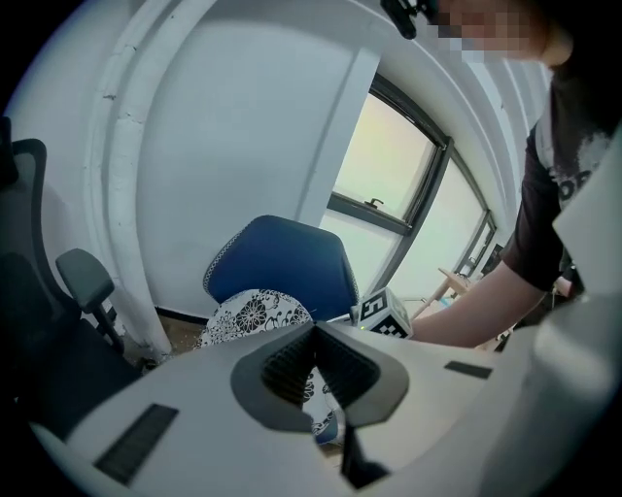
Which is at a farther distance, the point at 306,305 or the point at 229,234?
the point at 229,234

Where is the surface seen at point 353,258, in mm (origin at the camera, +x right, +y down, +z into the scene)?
(338, 83, 1151)

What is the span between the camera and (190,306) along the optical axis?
0.668m

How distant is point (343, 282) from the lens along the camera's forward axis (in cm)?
44.9

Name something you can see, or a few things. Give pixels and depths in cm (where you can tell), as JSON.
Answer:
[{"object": "cushion", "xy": [252, 316]}, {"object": "blue chair", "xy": [281, 257], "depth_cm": 40.8}]

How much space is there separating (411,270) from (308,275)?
60.27 inches

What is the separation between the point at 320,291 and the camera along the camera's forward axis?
446 millimetres

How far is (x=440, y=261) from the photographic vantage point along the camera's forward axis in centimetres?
156.5

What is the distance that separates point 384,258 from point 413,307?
1174 millimetres

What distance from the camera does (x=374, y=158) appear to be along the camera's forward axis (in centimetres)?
83.3

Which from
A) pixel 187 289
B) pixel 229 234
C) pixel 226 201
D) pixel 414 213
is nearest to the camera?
pixel 226 201

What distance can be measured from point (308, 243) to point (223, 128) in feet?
1.612

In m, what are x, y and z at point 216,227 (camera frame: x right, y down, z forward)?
(-0.378, -0.083, 0.522)

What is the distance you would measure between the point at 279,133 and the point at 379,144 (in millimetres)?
724

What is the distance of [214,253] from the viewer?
56.8cm

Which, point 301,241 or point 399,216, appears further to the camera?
point 399,216

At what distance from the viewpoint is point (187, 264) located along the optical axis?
0.558 m

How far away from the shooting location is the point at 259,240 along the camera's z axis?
39.2 cm
